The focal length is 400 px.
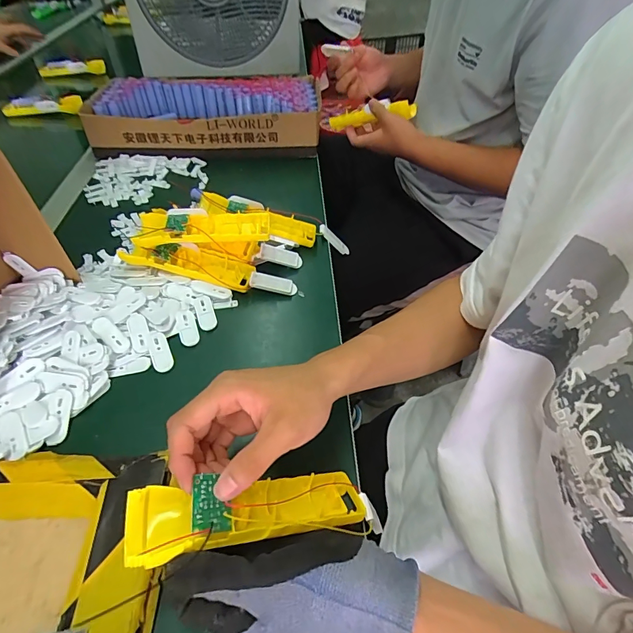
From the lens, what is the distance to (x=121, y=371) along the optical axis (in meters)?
0.405

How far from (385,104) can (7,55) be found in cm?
85.0

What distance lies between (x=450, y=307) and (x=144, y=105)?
731mm

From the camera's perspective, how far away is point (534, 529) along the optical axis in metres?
0.322

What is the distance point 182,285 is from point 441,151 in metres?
0.464

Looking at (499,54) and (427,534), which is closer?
(427,534)

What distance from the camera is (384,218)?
780 mm

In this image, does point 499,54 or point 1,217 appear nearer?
point 1,217

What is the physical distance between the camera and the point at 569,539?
268 millimetres

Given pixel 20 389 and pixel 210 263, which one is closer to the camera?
pixel 20 389

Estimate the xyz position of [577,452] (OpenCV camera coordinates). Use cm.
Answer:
(16.1, 8.4, 24.6)

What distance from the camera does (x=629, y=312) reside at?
216 mm

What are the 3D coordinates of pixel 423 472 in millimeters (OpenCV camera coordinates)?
(119, 173, 442)

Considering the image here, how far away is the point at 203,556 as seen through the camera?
9.30 inches

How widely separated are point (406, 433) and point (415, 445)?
0.076 ft

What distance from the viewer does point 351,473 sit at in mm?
330

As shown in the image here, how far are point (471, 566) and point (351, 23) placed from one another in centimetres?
228.2

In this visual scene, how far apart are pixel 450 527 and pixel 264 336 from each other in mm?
268

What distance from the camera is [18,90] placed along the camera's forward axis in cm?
96.7

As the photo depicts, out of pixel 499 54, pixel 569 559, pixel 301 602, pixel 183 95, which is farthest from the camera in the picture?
pixel 183 95

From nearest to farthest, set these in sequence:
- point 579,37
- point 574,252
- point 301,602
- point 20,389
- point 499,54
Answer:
point 301,602 < point 574,252 < point 20,389 < point 579,37 < point 499,54

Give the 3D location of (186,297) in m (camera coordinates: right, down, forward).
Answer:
(-0.152, -0.023, 0.467)

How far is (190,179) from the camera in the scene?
682 millimetres
